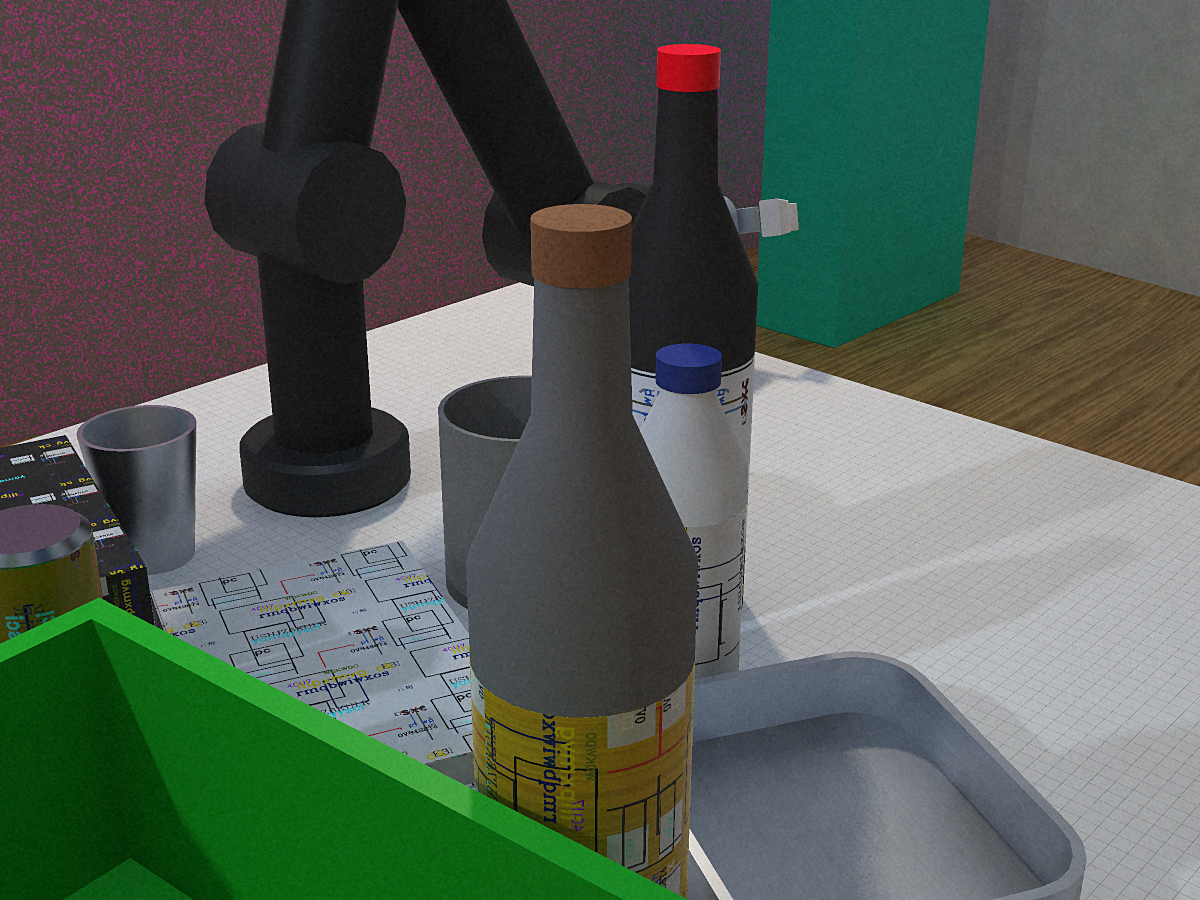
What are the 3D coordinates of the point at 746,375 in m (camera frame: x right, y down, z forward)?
(0.074, -0.038, 0.754)

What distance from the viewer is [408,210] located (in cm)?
361.9

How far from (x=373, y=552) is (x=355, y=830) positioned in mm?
337

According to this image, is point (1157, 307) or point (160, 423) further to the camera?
point (1157, 307)

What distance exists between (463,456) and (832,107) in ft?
9.411

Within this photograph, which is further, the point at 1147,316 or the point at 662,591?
the point at 1147,316

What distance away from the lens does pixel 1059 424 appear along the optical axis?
10.697 ft

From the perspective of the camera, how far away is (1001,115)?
438.8 centimetres

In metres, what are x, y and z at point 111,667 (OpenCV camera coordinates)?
(-0.191, 0.085, 0.585)

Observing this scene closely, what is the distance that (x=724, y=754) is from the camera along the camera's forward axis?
69.8 cm

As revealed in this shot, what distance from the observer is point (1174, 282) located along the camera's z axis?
4101 mm

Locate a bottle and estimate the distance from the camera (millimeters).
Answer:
[585,581], 455 millimeters

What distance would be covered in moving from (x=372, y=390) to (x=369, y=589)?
0.335m

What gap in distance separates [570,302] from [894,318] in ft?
11.536

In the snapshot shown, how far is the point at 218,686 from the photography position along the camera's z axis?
54.0 centimetres

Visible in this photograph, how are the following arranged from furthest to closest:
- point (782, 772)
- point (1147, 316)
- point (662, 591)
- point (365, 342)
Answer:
1. point (1147, 316)
2. point (365, 342)
3. point (782, 772)
4. point (662, 591)

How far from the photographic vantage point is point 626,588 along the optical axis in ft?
1.502

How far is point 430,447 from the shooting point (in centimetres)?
102.0
